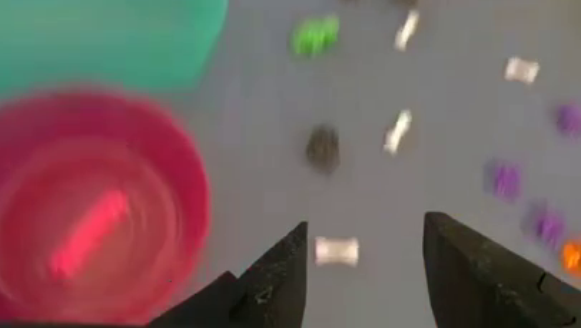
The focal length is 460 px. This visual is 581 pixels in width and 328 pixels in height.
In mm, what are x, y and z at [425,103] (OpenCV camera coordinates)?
(94, -42, 318)

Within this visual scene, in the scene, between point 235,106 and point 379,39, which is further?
point 379,39

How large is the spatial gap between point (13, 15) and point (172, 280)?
18.8 cm

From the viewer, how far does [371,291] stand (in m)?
0.26

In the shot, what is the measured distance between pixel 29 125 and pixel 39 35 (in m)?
0.08

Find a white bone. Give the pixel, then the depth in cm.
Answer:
(338, 252), 26.3 cm

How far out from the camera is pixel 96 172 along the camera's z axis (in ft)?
0.82

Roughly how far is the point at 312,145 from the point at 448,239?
19.2 centimetres

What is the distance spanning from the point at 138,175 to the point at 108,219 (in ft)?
0.09

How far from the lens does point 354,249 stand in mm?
265

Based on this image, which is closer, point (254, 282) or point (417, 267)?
point (254, 282)

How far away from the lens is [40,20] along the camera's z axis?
0.919 feet

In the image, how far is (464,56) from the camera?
34.3 centimetres

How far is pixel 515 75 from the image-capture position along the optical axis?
13.61 inches

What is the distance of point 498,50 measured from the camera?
0.35 m

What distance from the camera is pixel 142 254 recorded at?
24.0 cm

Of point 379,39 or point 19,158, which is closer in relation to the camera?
point 19,158

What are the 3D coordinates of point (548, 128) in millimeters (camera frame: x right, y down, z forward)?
(193, -27, 335)
